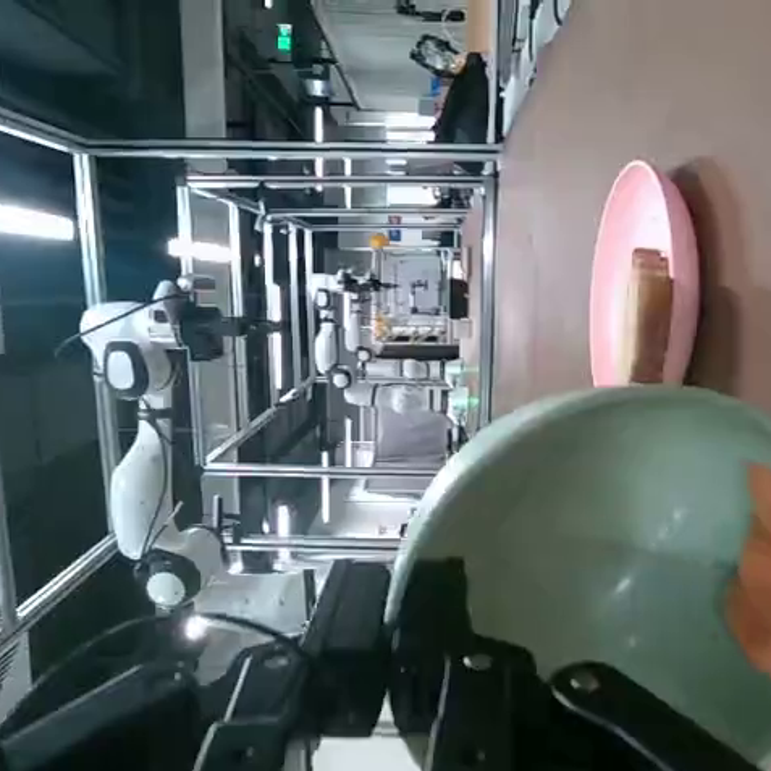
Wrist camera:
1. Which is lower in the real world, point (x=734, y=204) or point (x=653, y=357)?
Point (x=734, y=204).
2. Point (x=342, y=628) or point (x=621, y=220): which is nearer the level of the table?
Point (x=621, y=220).
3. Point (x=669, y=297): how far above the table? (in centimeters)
3.7cm.
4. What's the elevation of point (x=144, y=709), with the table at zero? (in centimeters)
20.5cm.
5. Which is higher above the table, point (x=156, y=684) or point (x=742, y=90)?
Point (x=156, y=684).
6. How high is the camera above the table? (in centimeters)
16.0cm.
